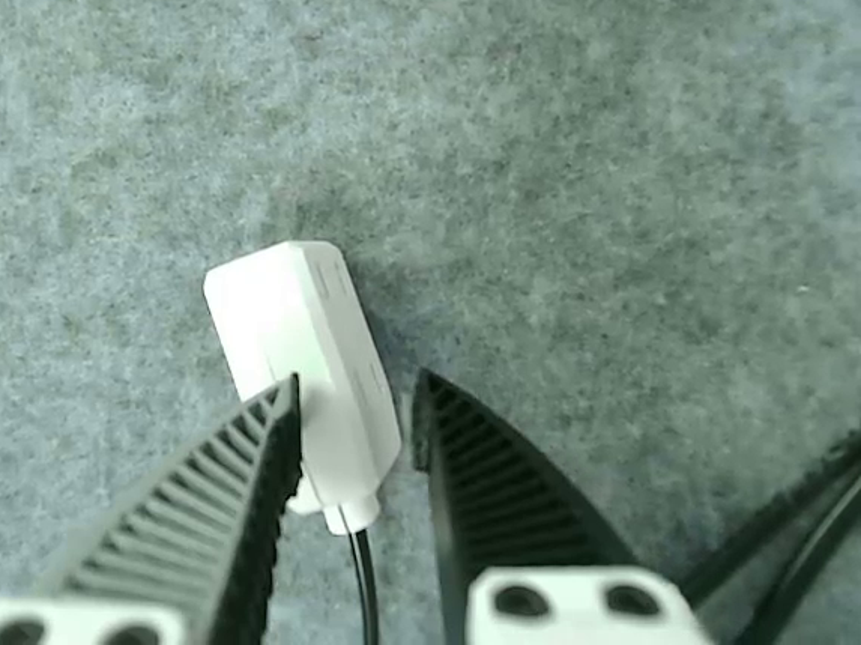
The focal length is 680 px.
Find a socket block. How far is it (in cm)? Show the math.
Pixel: (301, 360)
Opposite edges: (263, 250), (363, 528)
Apparent size = sqrt((363 - 263)^2 + (528 - 250)^2) = 295 px
True size: about 5.9 cm
Distance = focal length * true size / apparent size = 680 * 5.9 / 295 = 13.6 cm
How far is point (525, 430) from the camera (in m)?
0.148
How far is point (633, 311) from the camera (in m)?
0.146
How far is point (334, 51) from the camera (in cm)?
15.2
